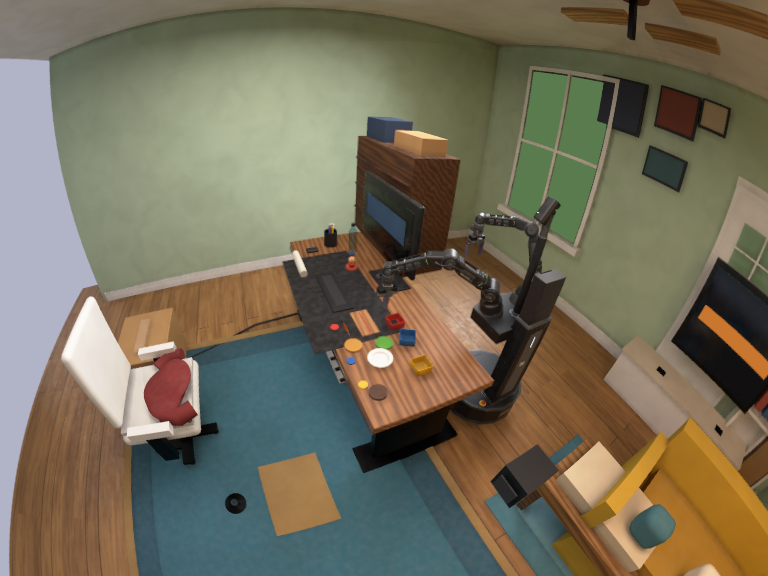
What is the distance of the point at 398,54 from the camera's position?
2.839m

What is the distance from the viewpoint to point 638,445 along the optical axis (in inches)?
71.67

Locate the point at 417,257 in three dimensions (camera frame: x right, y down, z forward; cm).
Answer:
(17.7, -16.1, 165.1)

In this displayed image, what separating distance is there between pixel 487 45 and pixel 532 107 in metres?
1.102

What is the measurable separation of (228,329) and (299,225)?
149.0cm

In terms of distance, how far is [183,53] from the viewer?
1.955 meters

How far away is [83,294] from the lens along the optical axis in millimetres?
2877

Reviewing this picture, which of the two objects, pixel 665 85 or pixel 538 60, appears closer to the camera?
pixel 665 85

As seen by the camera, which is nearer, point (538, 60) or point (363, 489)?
point (363, 489)

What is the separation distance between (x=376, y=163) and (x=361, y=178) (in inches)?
14.41

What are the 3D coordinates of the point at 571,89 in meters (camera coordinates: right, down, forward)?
(2.005, -2.123, 2.473)

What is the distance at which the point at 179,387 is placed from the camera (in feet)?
4.959

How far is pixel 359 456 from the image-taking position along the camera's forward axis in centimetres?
184.5

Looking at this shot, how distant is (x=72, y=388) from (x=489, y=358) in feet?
12.495

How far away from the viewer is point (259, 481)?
161.0 centimetres

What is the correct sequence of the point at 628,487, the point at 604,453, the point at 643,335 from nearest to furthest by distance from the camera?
1. the point at 628,487
2. the point at 604,453
3. the point at 643,335

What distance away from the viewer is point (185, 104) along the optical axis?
2.263 m

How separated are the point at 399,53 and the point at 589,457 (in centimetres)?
400.0

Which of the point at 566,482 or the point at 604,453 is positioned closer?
the point at 566,482

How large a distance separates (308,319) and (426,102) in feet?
9.813

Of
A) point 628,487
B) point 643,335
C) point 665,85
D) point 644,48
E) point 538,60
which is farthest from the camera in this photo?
point 538,60

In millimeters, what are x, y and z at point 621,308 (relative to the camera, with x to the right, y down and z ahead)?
(2480, 214, 2630)

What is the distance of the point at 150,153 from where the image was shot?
2.347 metres
